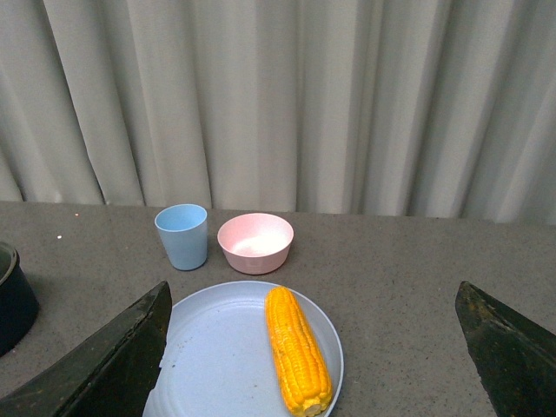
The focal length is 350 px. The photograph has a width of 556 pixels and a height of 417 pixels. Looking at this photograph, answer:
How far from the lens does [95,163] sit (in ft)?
2.15

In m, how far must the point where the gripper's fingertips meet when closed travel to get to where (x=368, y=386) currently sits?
0.33

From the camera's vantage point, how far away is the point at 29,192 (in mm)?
750

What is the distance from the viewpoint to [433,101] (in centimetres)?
60.7

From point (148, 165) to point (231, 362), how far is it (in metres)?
0.44

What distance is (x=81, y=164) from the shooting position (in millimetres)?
675

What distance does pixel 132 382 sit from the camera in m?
0.08

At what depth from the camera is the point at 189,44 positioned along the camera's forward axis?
1.804ft

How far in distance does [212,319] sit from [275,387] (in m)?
0.12

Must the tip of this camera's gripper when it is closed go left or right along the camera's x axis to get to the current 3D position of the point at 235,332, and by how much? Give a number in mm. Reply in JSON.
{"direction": "left", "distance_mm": 61}

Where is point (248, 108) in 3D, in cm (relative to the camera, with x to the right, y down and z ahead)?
(-5.2, -17.7, 58.5)

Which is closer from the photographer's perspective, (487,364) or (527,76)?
(487,364)

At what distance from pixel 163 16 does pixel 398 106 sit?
1.310ft

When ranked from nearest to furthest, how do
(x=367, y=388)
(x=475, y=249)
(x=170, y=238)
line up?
(x=367, y=388) → (x=170, y=238) → (x=475, y=249)

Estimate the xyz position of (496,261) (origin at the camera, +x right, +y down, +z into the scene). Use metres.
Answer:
(0.352, 0.078, 0.554)

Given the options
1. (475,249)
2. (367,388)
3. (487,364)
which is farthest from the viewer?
(475,249)

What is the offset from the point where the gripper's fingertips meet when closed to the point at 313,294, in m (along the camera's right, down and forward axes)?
(0.042, 0.094, 0.393)

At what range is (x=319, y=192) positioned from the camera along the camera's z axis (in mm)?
682

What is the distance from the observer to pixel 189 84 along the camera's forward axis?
1.888ft

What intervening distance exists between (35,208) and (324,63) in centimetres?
65.1

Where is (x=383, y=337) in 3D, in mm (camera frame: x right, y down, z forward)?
(130, 155, 426)

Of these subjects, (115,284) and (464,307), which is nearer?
(464,307)

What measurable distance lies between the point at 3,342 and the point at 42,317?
57 millimetres

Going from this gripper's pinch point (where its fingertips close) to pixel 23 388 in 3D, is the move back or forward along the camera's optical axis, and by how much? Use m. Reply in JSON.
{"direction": "back", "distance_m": 0.039}

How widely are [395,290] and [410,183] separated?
25.9cm

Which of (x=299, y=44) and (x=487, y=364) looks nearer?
(x=487, y=364)

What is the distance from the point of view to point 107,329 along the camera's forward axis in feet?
0.25
